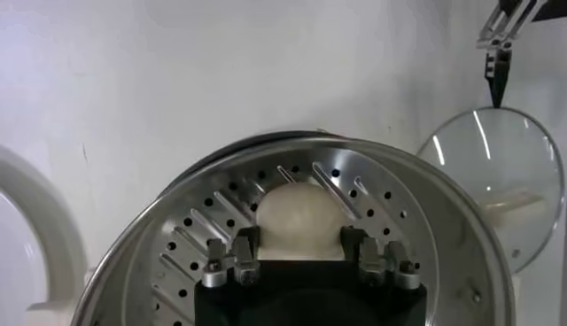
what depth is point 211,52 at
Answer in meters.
0.355 m
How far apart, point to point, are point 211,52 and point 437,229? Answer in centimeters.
31.6 cm
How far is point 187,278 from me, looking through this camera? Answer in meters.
0.234 m
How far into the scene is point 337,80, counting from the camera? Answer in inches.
15.3 in
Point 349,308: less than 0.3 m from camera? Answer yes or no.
yes
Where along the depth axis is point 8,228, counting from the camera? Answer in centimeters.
31.9 cm
